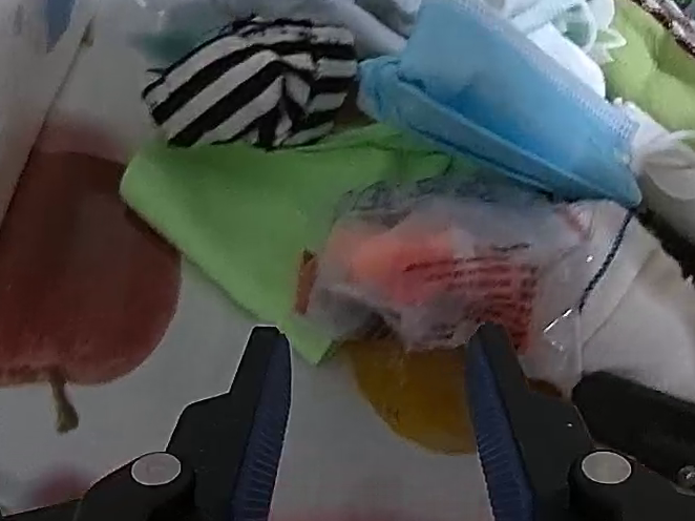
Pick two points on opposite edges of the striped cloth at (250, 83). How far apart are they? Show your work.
Actual size ≈ 3.4 cm
Opposite edges: (250, 21), (250, 142)
Size in the image = 142 - 21 = 121 px
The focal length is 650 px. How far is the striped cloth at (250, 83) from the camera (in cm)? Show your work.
Depth = focal length × actual size / size in the image = 650 × 3.4 / 121 = 18.3 cm
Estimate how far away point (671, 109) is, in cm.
24.2
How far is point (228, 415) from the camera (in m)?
0.091
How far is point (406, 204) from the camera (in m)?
0.166
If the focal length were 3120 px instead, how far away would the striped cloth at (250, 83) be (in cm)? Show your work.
Depth = focal length × actual size / size in the image = 3120 × 3.4 / 121 = 87.7 cm
